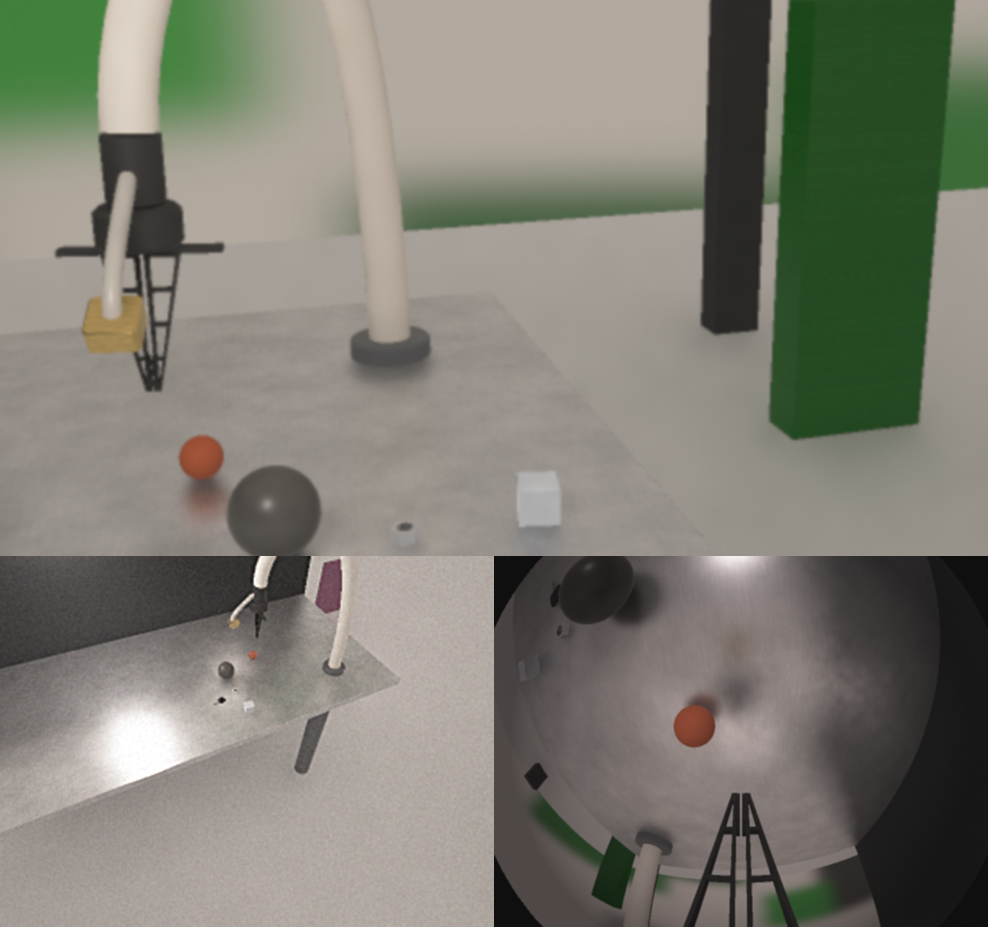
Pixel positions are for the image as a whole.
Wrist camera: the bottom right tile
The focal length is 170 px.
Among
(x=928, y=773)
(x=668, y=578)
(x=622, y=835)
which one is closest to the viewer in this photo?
(x=668, y=578)

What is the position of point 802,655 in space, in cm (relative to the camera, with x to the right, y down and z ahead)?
(5.4, -7.6, 12.8)

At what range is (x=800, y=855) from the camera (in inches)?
14.25

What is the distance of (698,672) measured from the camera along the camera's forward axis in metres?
0.14

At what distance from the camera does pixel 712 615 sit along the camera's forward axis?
0.359 ft

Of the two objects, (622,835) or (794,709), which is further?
(622,835)

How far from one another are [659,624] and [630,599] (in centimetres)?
4.5

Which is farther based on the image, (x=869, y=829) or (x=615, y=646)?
(x=869, y=829)

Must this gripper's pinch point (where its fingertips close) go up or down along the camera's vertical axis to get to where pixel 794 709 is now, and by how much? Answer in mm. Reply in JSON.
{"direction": "up", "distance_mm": 68}

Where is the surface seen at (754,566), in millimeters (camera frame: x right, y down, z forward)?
(11, -144, 85)

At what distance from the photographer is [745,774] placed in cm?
19.7

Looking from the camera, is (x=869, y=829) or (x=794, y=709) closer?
(x=794, y=709)

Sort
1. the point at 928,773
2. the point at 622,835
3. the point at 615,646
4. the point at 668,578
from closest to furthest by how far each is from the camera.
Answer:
the point at 668,578
the point at 615,646
the point at 928,773
the point at 622,835

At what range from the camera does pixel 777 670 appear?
13.6cm

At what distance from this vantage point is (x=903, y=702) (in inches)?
5.75

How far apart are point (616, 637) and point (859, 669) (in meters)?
0.24

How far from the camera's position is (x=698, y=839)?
11.38 inches

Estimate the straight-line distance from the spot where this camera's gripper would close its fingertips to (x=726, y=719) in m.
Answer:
0.07

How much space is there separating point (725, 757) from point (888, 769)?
273 mm

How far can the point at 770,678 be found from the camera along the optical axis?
5.49 inches

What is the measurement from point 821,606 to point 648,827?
0.42 metres

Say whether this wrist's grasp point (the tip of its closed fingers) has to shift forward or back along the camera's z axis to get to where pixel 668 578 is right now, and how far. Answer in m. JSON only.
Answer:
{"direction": "back", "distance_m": 0.028}

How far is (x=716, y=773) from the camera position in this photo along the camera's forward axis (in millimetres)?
195

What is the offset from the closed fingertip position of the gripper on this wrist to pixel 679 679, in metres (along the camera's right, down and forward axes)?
(-0.056, -0.093, 0.023)

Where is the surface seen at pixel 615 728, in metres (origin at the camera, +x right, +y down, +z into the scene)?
(-0.146, -0.015, 0.159)

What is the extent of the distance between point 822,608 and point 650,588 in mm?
152

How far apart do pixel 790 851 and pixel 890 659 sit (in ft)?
1.38
